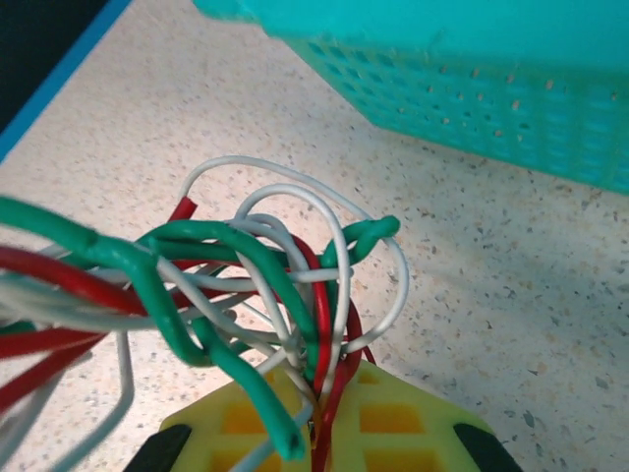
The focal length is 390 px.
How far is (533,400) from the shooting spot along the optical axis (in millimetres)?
134

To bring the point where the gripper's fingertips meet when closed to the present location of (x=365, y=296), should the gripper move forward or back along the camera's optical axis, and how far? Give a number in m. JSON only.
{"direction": "forward", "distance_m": 0.083}

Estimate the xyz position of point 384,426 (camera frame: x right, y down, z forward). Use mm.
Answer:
(13, 35, 72)

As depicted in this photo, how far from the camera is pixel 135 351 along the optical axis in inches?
8.65

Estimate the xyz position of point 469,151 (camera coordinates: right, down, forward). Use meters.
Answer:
(0.071, -0.041, 0.178)

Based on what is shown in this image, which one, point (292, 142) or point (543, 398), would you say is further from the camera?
point (292, 142)

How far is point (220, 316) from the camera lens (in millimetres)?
67

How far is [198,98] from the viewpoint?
0.996 feet

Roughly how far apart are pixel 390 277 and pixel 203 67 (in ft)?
0.828

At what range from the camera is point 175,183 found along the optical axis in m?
0.270

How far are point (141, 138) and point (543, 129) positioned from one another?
29.4 cm

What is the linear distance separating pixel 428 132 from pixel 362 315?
0.089 m

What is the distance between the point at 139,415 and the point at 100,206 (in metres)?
0.170

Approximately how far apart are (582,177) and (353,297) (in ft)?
0.342

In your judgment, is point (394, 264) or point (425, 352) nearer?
point (425, 352)

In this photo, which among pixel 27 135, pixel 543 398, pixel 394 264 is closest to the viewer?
pixel 543 398

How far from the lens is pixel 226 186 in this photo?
0.247 metres

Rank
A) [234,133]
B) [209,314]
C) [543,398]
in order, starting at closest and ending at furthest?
[209,314], [543,398], [234,133]

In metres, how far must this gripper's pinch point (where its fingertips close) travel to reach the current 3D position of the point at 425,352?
0.076

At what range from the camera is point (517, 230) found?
0.160 metres

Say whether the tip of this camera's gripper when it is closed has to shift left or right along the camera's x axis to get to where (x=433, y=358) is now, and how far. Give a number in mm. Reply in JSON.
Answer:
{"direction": "right", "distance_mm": 46}

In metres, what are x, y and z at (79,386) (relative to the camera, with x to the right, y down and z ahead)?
(-0.141, 0.087, 0.226)

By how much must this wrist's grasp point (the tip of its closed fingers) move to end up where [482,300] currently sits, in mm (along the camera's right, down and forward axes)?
(66, -10, 61)

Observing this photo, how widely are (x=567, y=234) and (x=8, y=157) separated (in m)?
0.512

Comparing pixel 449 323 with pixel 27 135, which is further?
pixel 27 135

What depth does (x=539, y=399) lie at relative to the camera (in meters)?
0.133

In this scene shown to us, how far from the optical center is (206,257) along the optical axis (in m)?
0.069
